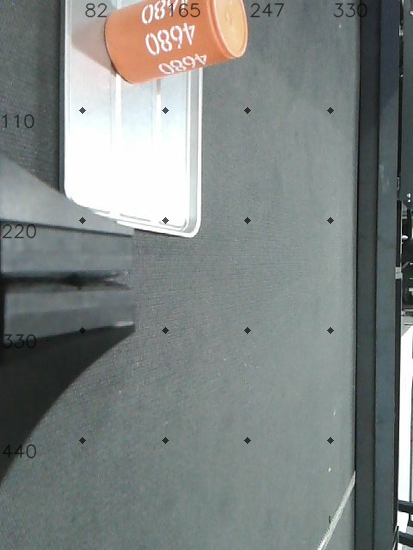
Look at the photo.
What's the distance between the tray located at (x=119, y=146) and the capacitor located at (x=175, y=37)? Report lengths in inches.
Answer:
3.1 inches
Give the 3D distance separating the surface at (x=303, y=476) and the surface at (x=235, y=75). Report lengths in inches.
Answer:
22.3 inches
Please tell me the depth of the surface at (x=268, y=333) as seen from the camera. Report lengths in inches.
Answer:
21.0 inches
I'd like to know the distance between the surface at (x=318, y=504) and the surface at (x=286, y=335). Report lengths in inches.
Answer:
13.2 inches
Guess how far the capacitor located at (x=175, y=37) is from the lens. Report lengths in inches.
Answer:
10.3 inches
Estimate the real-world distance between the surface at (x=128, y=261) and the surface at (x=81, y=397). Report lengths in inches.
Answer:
7.7 inches
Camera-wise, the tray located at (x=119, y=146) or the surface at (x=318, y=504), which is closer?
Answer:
the tray located at (x=119, y=146)
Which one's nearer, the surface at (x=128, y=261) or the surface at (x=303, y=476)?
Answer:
the surface at (x=128, y=261)
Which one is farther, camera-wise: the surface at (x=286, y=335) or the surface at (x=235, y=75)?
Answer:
the surface at (x=286, y=335)
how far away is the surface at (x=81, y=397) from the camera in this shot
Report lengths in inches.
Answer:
10.8 inches
